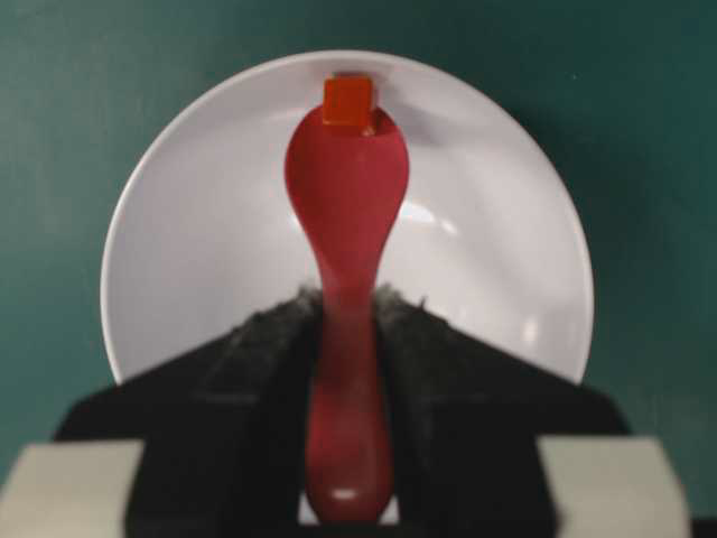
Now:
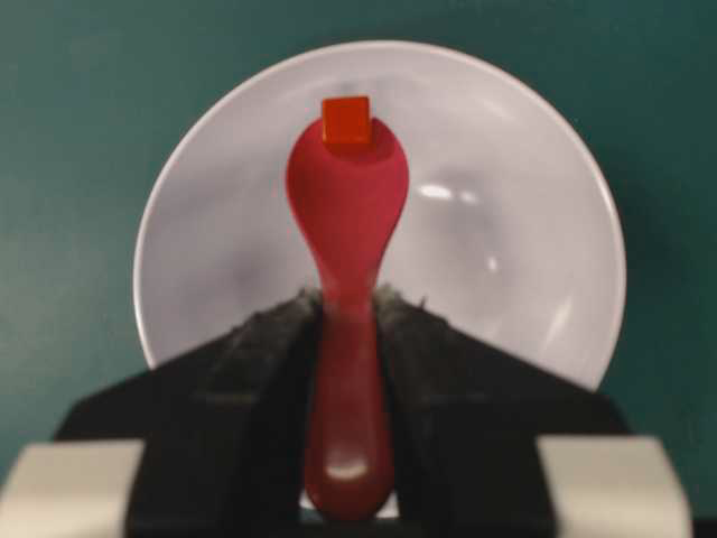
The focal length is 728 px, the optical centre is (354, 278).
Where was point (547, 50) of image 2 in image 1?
out of view
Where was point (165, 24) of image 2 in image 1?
out of view
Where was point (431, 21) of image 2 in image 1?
out of view
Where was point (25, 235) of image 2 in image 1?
out of view
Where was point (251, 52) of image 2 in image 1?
out of view
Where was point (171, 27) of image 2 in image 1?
out of view
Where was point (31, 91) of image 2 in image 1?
out of view
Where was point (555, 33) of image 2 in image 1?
out of view
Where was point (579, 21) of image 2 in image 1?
out of view
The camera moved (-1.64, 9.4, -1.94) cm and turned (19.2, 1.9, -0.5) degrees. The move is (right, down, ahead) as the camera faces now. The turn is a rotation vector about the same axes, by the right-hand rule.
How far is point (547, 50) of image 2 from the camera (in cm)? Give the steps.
Match in image 1: out of view, so can't triangulate
Depth: about 32.2 cm
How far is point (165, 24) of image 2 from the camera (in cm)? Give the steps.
Match in image 1: out of view, so can't triangulate
Depth: about 34.0 cm
